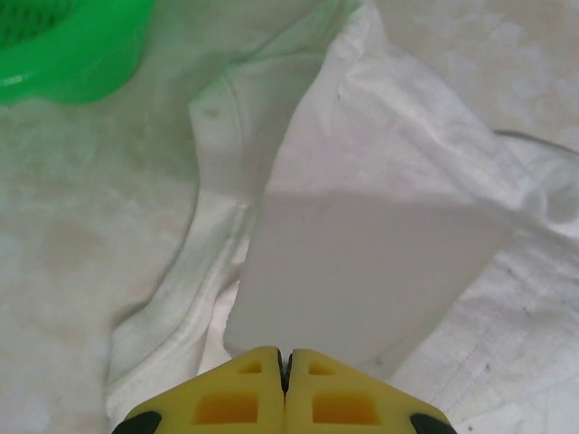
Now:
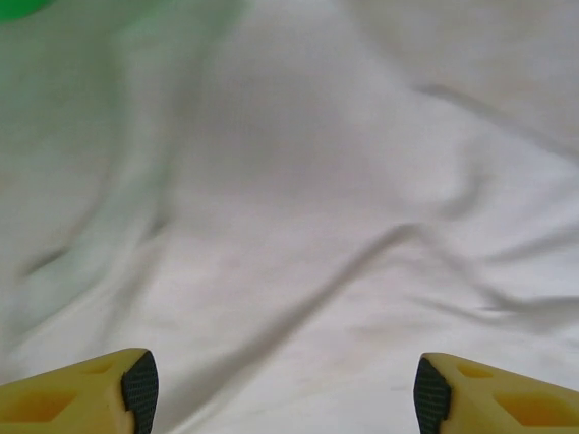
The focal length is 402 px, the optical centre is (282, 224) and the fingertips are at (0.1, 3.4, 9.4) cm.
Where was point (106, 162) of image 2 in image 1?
[182, 219]
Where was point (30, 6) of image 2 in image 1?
[111, 87]
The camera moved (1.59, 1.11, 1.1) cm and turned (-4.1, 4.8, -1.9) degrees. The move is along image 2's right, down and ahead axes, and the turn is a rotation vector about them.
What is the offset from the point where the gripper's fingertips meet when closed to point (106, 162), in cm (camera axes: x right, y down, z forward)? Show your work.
Match in image 1: (182, 219)
Lens distortion: small
Without the rotation = (182, 219) rotated by (4.1, -4.8, 1.9) degrees = (146, 186)
Disparity in x = 146 - 106 = 40 px
Pixels from centre = 146 - 282 = -136 px
Depth = (focal length · move right - pixels from centre · move ahead) / disparity = (402 · 1.59 - (-136) · 1.1) / 40 = (639.18 - (-149.6)) / 40 = 788.78 / 40 = 19.7 cm
Right of the camera = (x - centre x) · depth / focal length = (106 - 282) · 19.7 / 402 = -8.6 cm
Down from the camera = (y - centre y) · depth / focal length = (162 - 224) · 19.7 / 402 = -3.0 cm
From the fingertips = (right, down, depth) - fingertips = (-8.6, -3.0, 19.7) - (0.1, 3.4, 9.4) = (-8.7, -6.4, 10.3) cm
Between the fingers? no
